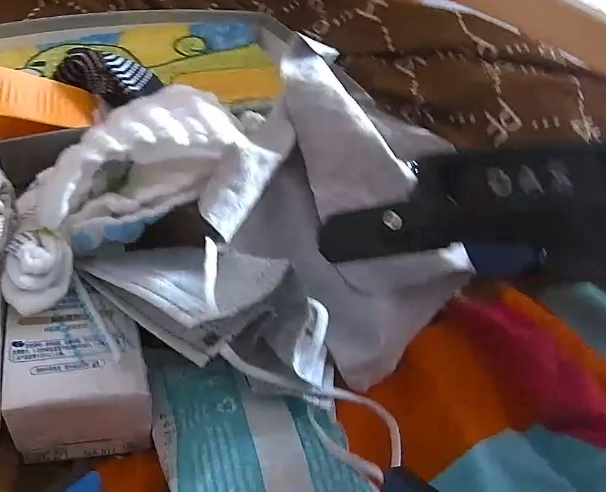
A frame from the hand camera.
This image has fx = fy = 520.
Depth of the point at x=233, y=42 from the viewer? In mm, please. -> Approximately 518 millimetres
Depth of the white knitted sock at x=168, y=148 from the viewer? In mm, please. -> Approximately 195 millimetres
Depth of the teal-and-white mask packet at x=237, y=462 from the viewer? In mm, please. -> Approximately 151 millimetres
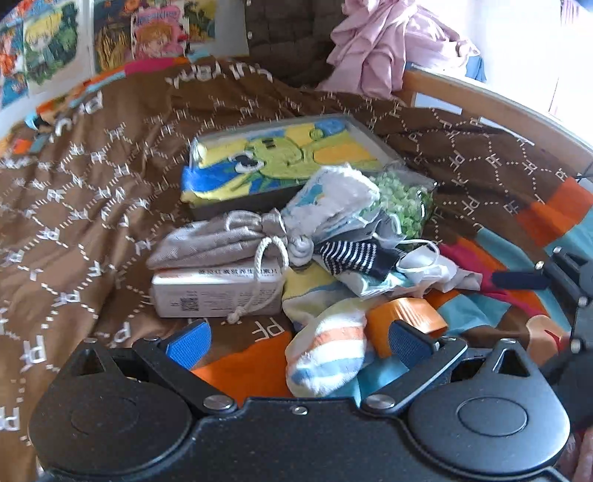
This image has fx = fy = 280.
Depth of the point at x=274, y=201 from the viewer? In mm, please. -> Approximately 402 millimetres
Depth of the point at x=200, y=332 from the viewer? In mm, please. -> Approximately 124 millimetres
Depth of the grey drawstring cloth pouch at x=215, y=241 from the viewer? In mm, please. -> Approximately 248 millimetres
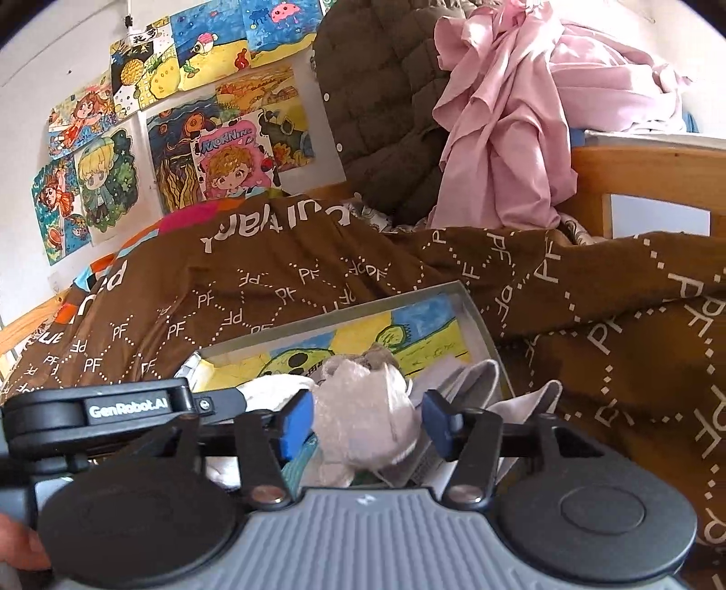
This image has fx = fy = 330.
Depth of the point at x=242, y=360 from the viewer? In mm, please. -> Approximately 413 millimetres
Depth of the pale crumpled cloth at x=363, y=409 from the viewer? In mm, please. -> Approximately 185 millimetres
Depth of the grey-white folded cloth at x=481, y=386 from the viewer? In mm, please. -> Approximately 143 millimetres
